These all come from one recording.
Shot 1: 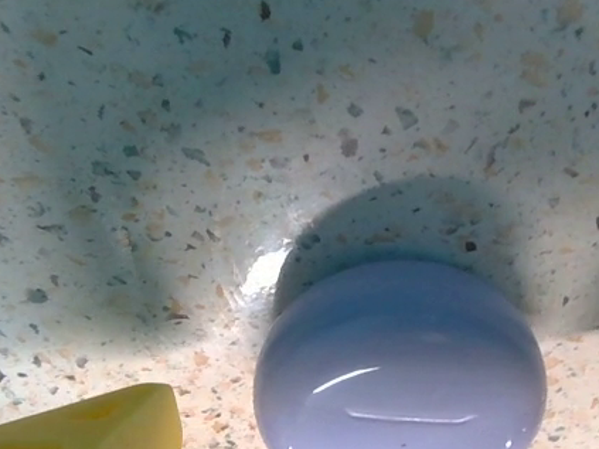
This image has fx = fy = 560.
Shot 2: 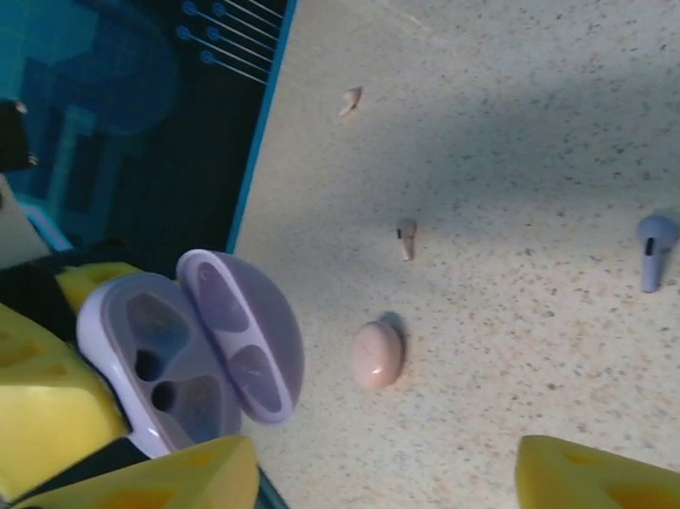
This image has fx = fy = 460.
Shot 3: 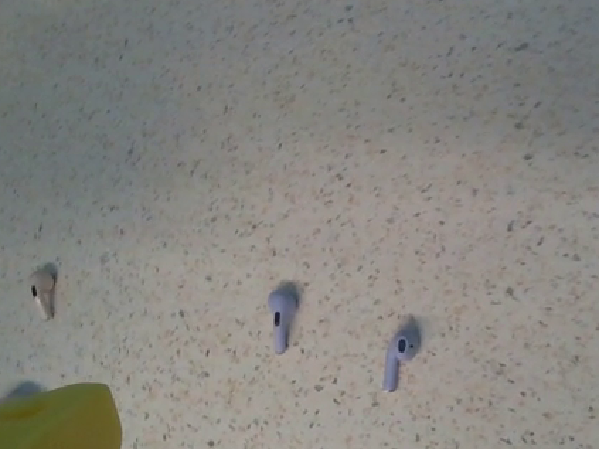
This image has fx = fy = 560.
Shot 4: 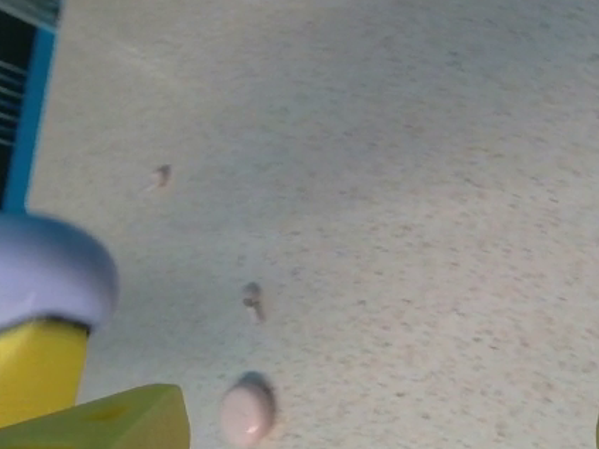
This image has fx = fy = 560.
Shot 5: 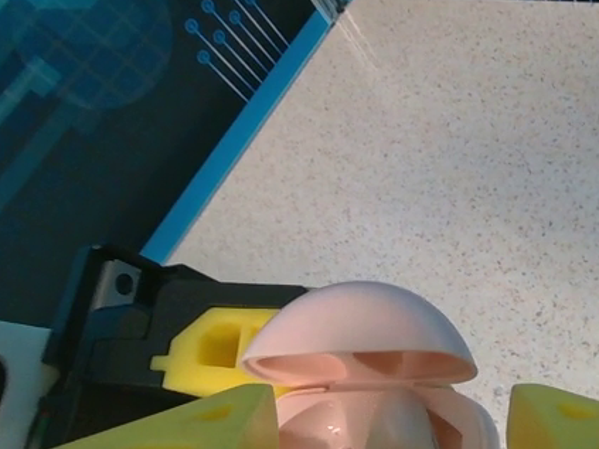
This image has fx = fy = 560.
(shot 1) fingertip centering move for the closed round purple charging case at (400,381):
right: 0 cm, up: 1 cm
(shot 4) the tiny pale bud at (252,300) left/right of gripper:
left
